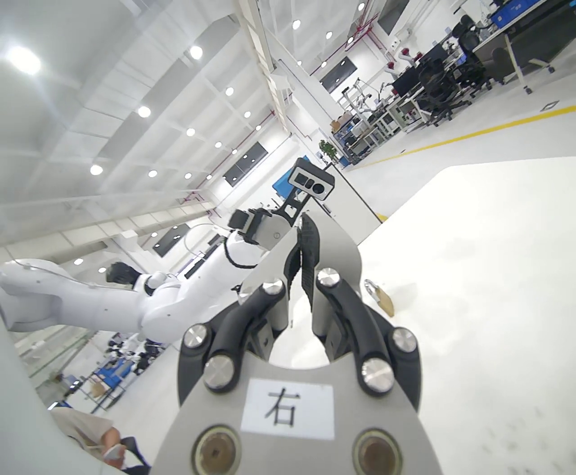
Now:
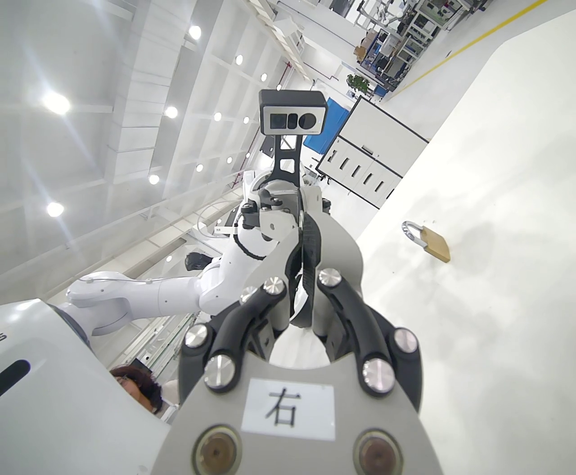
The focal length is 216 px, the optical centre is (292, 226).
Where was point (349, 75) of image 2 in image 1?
[322, 140]
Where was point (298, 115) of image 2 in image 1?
[314, 182]
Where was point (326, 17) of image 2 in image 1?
[315, 87]
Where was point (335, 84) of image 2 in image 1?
[308, 143]
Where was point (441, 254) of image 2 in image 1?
[389, 310]
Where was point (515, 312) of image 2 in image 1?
[440, 358]
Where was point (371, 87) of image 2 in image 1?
[338, 156]
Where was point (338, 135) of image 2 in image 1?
hidden
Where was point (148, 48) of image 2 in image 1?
[144, 46]
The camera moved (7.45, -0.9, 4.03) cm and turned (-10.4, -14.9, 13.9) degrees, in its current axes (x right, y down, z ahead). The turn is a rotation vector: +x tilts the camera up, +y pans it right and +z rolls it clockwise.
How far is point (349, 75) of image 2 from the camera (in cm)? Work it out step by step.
In image 1: (322, 140)
Lens distortion: small
Without the rotation = (322, 140) rotated by (10.4, 14.9, -13.9) degrees = (357, 70)
Shift in x = 357 - 349 = 8 px, too small to triangulate
Depth by eye ≈ 586.1 cm
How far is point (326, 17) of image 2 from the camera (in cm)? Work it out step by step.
In image 1: (315, 87)
Lens distortion: too large to triangulate
Depth by eye ≈ 504.7 cm
